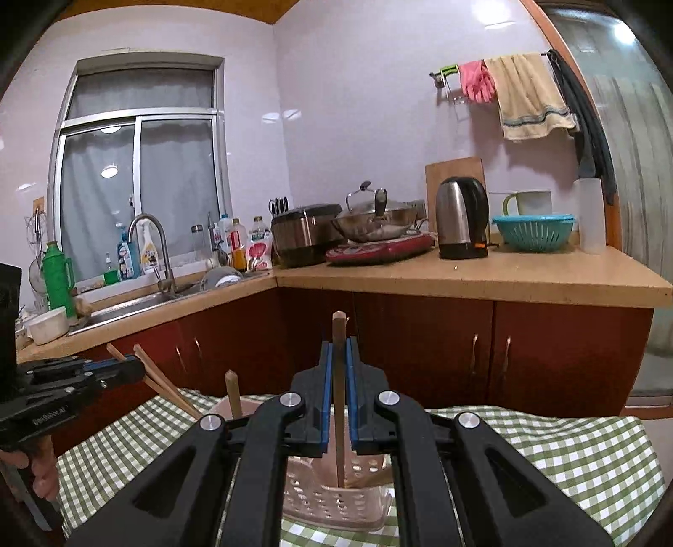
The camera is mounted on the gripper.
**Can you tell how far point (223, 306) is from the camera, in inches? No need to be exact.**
31 in

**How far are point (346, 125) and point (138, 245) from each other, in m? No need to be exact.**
1.26 m

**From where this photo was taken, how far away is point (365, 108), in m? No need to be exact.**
1.09 m

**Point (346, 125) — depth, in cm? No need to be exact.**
119 cm

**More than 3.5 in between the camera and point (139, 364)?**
yes

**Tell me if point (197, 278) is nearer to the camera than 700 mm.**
no

